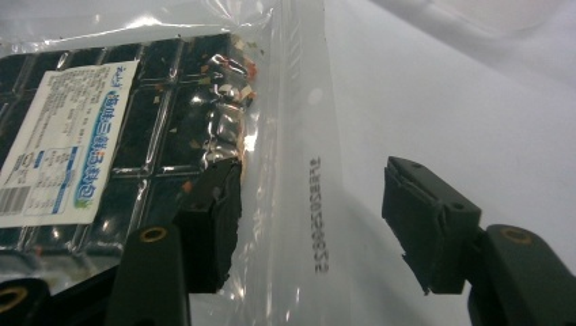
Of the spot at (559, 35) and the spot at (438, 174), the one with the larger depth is the spot at (559, 35).
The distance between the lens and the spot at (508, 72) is 16 cm.
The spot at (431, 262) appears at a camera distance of 7 cm.
